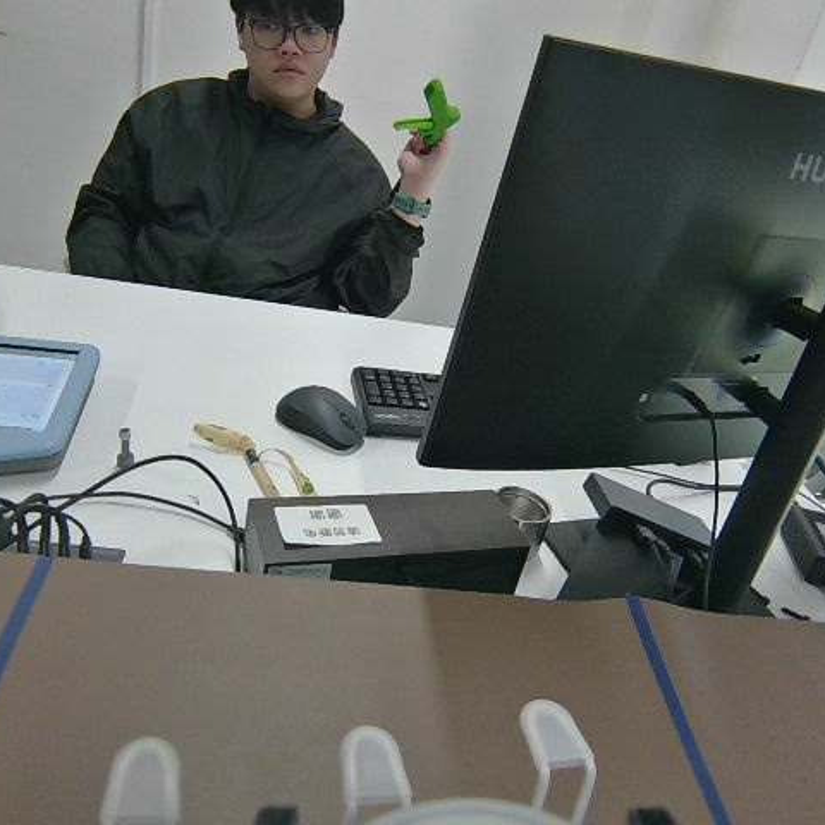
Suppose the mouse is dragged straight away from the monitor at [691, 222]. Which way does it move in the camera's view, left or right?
left

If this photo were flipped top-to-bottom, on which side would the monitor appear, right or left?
right

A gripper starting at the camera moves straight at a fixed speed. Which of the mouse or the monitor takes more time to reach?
the mouse

